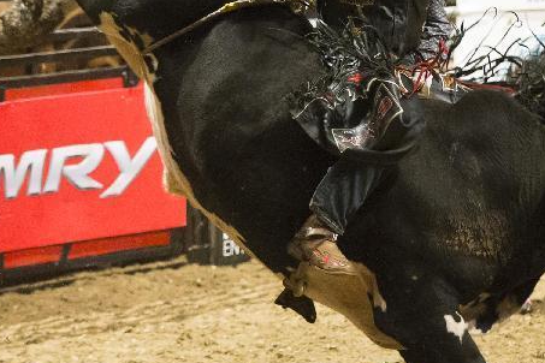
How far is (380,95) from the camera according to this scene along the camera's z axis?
27.2 ft

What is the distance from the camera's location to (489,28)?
14.3 meters

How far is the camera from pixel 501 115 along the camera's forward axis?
340 inches

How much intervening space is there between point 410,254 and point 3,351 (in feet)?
12.4

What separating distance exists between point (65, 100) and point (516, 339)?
2743mm

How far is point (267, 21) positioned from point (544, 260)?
1137 millimetres

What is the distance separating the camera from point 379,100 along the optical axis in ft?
27.1

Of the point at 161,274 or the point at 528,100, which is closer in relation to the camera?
the point at 528,100

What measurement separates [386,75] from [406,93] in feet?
0.64

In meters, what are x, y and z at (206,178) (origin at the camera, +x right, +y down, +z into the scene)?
(-0.20, -0.01, 8.60)

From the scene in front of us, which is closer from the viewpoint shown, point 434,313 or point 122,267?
point 434,313

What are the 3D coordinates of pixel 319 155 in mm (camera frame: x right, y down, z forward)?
(141, -77, 8383)

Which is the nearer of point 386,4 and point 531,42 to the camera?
point 386,4

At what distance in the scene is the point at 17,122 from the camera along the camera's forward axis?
12991mm

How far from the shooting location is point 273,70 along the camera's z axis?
335 inches

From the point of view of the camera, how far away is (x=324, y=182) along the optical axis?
812 cm

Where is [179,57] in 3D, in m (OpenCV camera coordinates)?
(-0.29, -0.39, 8.73)

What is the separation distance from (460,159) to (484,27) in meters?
5.99

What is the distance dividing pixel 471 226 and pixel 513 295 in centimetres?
56

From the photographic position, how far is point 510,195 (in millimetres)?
8436

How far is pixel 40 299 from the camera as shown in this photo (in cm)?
1303
